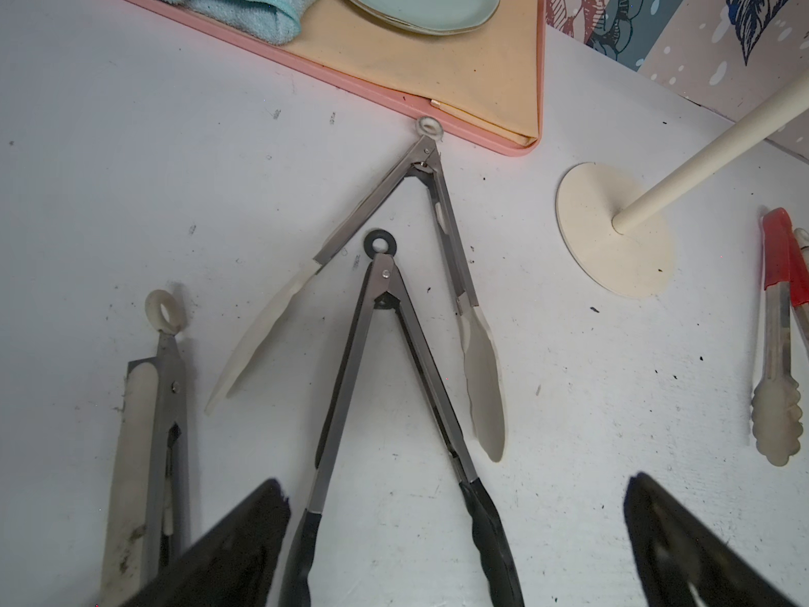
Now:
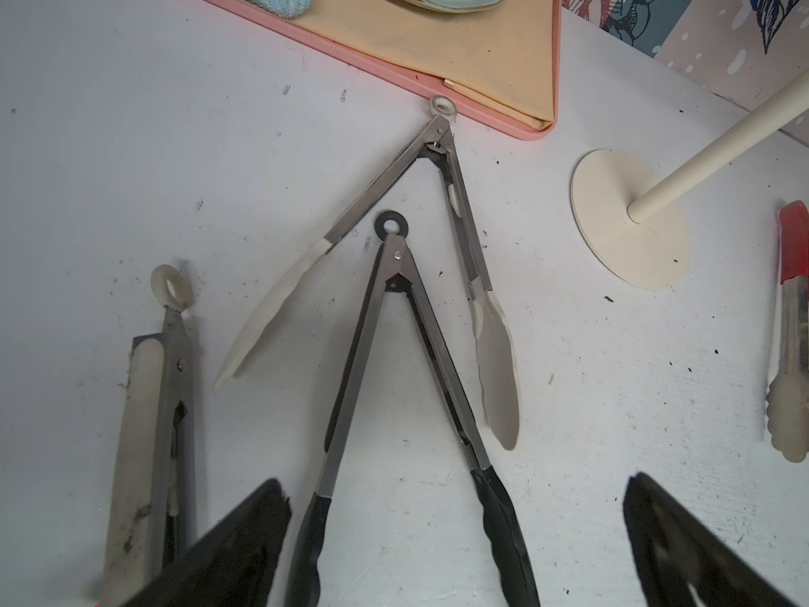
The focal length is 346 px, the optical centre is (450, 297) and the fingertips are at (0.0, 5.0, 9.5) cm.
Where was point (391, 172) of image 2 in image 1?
[380, 192]
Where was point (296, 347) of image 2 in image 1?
[288, 365]
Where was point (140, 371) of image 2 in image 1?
[135, 394]
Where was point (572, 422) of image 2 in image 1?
[559, 432]
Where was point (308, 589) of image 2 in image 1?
[299, 604]
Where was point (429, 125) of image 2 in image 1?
[416, 145]
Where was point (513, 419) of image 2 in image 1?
[500, 431]
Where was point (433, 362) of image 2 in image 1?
[421, 377]
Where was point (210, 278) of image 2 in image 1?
[203, 301]
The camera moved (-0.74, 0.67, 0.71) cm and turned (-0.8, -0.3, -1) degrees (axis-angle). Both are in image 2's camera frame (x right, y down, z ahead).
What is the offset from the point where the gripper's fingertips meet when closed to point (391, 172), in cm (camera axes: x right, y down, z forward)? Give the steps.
Same point in image 1: (380, 192)
Lens distortion: small, but non-square pixels can throw off triangulation
Depth ≈ 23.5 cm
Right of the camera ≈ -4.0 cm
Down from the camera ≈ -8.0 cm
From the fingertips = (right, down, depth) − fingertips = (-4.0, -8.0, 23.5) − (0.0, 5.0, 9.5) = (-4.0, -13.0, 14.0) cm
Between the fingers? no
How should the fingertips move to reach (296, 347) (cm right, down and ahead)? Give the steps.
Same point in image 1: (288, 365)
Lens distortion: small, but non-square pixels can throw off triangulation
Depth ≈ 20.0 cm
Right of the camera ≈ -8.9 cm
Down from the camera ≈ 2.7 cm
From the fingertips = (right, down, depth) − fingertips = (-8.9, 2.7, 20.0) − (0.0, 5.0, 9.5) = (-8.9, -2.3, 10.5) cm
Between the fingers? no
